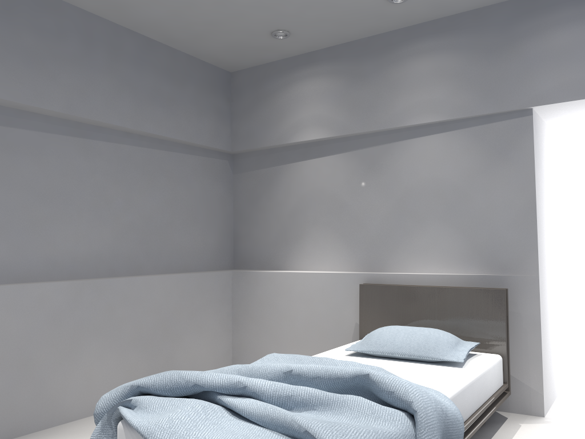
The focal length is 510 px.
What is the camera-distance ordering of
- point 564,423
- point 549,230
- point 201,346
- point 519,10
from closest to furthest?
1. point 564,423
2. point 519,10
3. point 549,230
4. point 201,346

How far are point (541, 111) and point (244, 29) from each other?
7.20 feet

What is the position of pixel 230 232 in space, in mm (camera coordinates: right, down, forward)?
(-586, 121, 4787)

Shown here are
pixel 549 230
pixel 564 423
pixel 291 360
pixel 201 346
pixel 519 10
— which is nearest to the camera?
pixel 291 360

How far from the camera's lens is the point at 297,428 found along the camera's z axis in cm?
169

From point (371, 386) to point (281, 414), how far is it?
1.43 feet

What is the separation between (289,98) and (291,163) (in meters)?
0.56

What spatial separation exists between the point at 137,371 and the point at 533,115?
3.27 metres

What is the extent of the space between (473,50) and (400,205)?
120cm

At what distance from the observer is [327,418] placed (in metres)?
1.89

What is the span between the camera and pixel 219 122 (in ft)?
15.1

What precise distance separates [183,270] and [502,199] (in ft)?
8.40

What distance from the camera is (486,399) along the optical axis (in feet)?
9.19

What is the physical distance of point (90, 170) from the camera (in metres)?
3.61

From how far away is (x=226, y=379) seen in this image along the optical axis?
2041mm

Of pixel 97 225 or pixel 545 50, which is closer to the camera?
pixel 545 50

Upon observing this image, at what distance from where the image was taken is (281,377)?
2.24 m

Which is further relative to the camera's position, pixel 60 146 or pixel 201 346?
pixel 201 346

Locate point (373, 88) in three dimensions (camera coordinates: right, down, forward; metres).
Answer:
(0.63, -1.02, 3.95)

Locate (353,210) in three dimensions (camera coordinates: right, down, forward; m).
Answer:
(0.49, -0.07, 4.08)

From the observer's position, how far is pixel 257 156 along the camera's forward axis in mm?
4687

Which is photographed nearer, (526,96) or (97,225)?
(526,96)

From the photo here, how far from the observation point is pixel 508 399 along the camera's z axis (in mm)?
3337
